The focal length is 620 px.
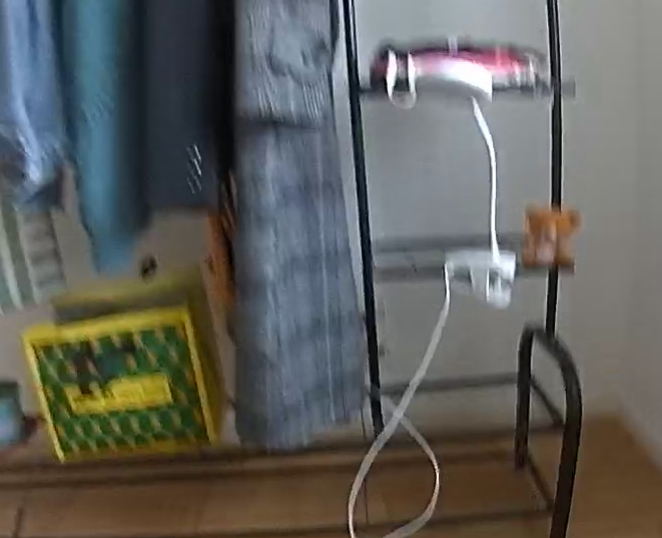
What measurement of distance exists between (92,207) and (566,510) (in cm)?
97.4

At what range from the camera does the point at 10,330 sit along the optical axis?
1.43 metres

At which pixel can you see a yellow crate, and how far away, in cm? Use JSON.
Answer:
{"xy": [122, 383], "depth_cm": 103.8}

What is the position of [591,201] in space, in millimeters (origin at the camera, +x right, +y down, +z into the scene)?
(647, -196, 1456)

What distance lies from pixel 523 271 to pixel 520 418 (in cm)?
50.6

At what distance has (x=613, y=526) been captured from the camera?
1.10m

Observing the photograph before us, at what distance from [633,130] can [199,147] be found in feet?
3.69

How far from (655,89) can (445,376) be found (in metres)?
0.89

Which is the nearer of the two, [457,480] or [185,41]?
[185,41]

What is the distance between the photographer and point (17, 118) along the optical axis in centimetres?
74.1

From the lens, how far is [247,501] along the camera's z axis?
1264mm

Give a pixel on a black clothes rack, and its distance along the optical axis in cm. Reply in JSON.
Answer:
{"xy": [359, 165], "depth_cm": 103.7}

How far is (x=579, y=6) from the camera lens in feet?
4.40

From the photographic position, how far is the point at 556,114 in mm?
1016

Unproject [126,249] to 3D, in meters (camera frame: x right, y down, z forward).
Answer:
(-0.290, -0.037, 0.849)

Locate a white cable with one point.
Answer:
[387, 432]

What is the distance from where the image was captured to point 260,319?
0.86m

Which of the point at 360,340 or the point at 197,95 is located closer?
the point at 197,95

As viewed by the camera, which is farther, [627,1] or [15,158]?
[627,1]

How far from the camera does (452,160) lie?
1.38m
